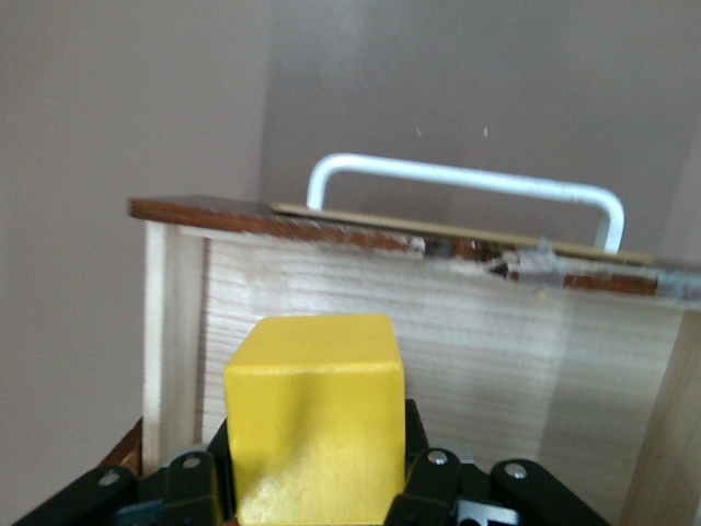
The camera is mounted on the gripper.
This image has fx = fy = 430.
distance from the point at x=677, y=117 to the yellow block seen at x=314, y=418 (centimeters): 38.3
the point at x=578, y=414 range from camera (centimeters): 27.6
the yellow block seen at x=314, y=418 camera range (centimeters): 11.5
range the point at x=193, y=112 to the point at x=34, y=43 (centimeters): 14.4
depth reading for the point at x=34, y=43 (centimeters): 35.5
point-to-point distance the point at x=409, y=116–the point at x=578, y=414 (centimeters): 25.4
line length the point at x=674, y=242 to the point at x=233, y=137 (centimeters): 38.9
